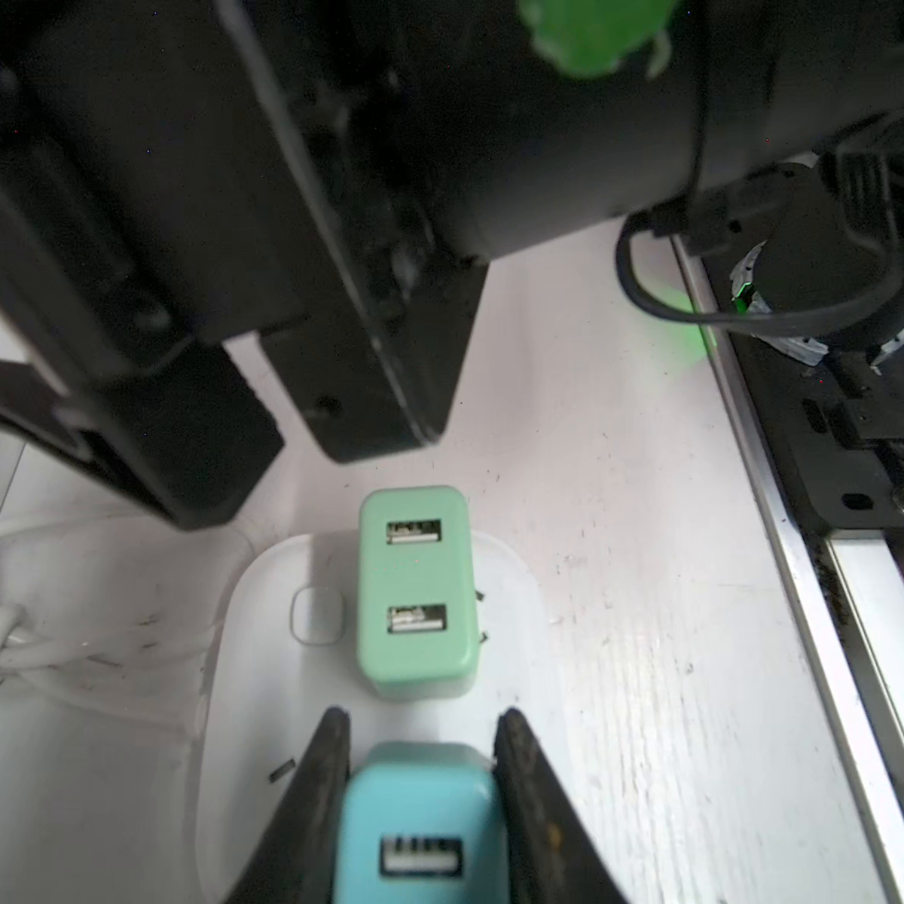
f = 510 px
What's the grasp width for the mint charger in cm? 2.6
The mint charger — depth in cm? 11.0
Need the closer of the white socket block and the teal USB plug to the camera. teal USB plug
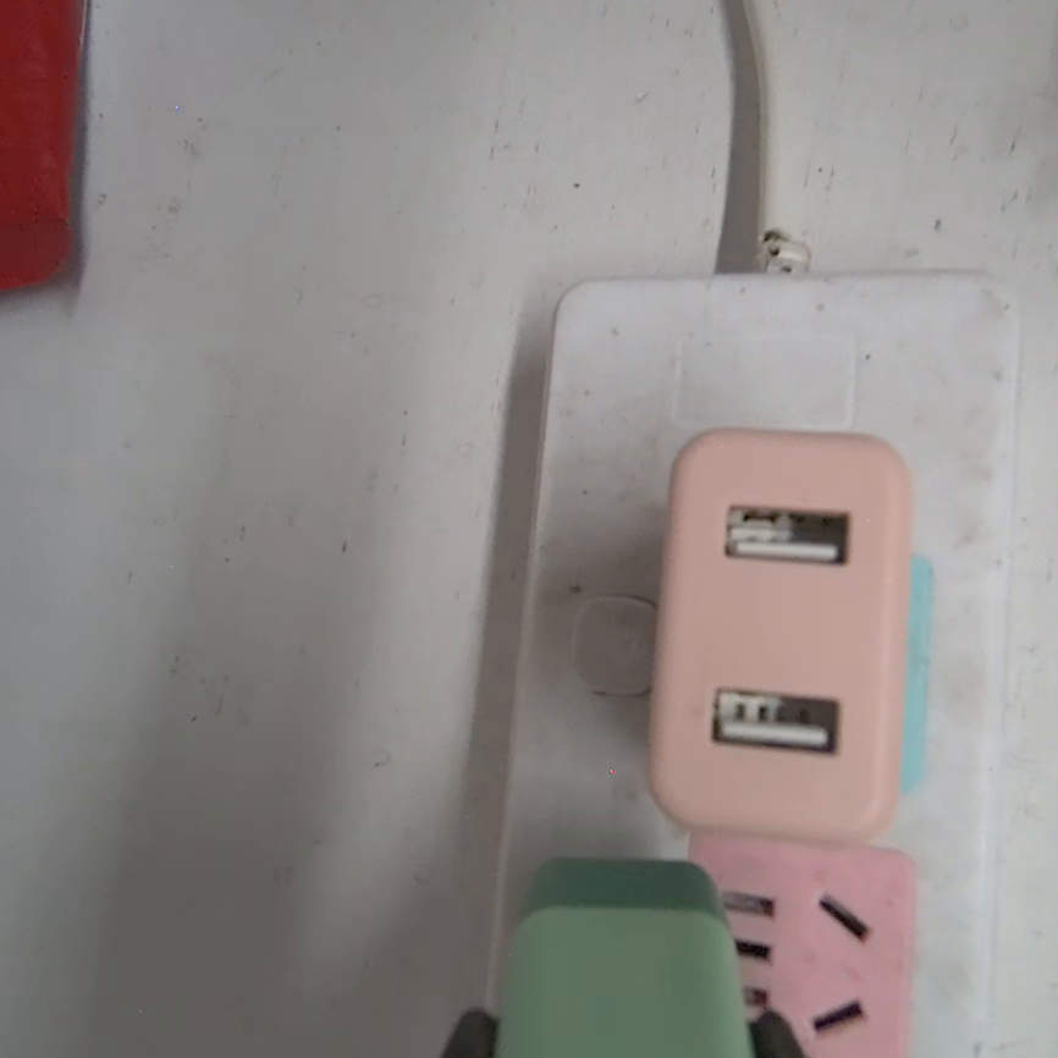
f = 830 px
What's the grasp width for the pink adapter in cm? 2.6
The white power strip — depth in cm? 12.6
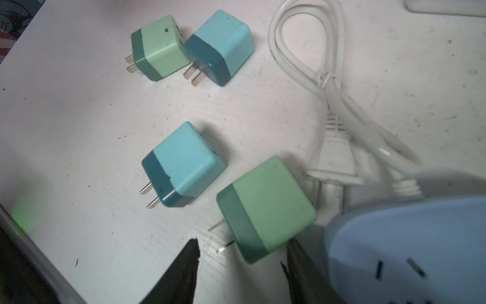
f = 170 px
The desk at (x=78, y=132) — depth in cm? 18.5
